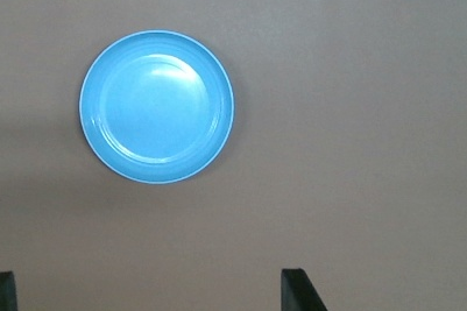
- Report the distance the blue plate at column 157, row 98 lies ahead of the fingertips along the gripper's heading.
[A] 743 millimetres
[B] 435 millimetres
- B
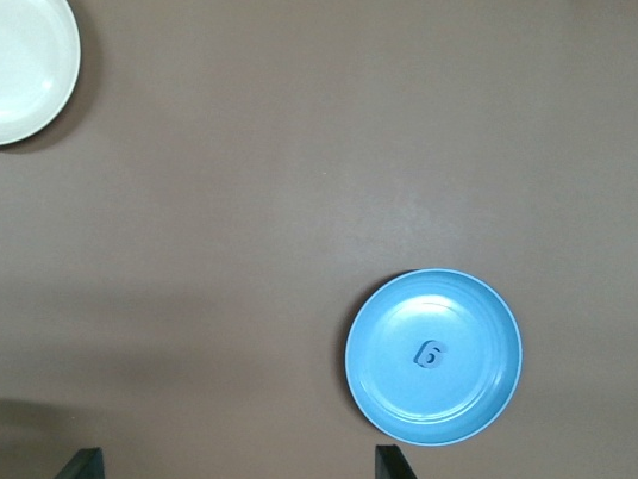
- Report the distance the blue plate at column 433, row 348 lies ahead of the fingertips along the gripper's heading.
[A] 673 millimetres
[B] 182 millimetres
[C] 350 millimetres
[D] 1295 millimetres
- C
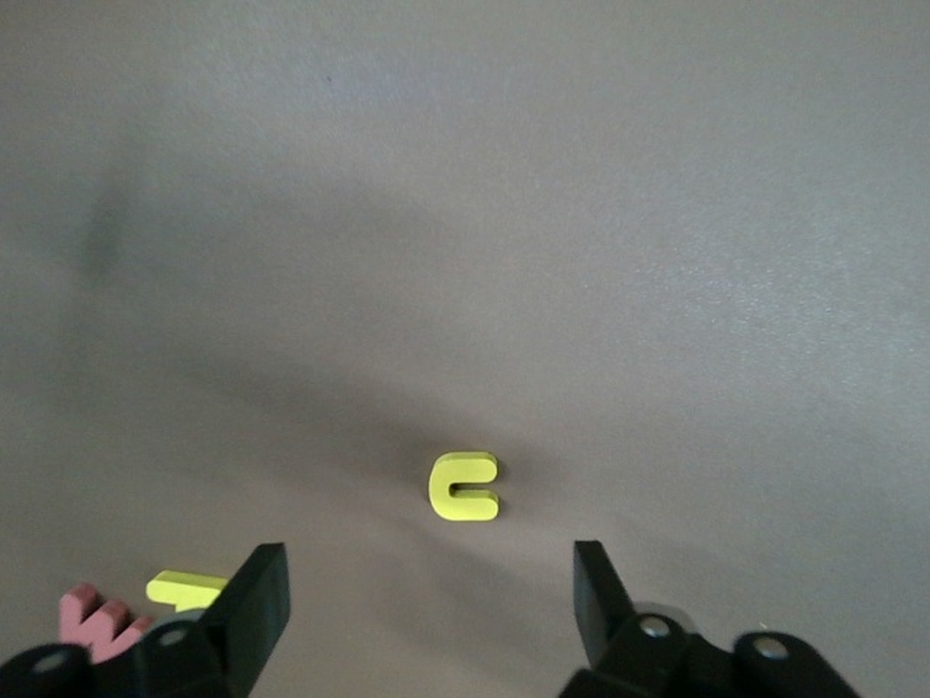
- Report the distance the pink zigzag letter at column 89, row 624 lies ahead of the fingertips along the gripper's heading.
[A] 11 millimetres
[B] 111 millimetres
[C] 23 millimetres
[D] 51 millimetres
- D
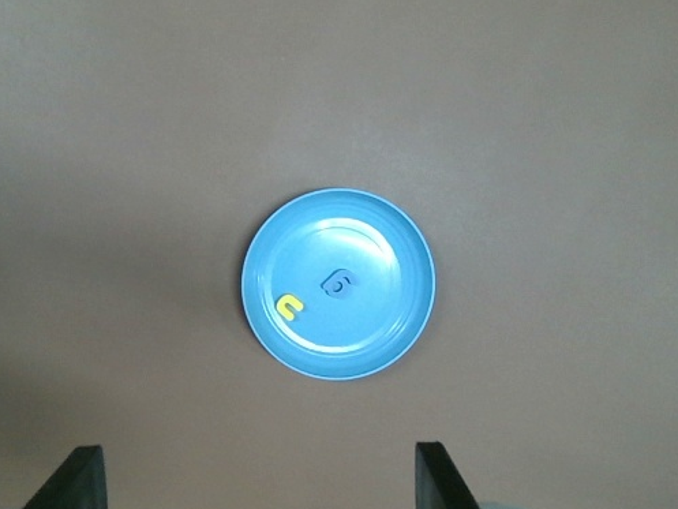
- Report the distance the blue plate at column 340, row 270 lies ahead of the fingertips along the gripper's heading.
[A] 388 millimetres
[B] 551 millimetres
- A
